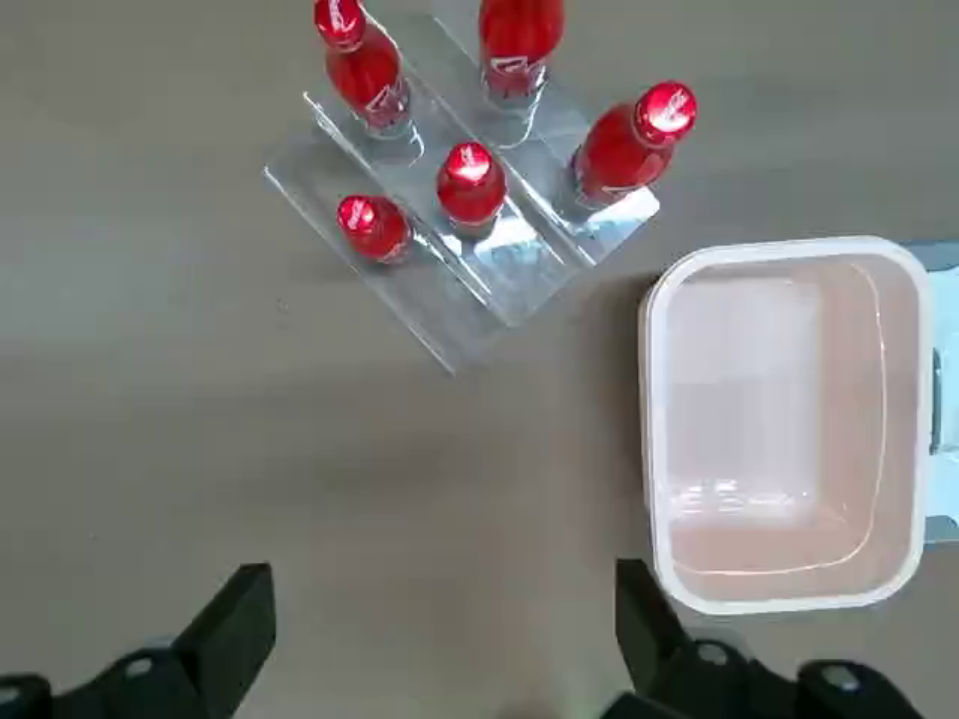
### Can you tell me the distance from the gripper's fingers to the Coca-Cola bottle?
258 mm

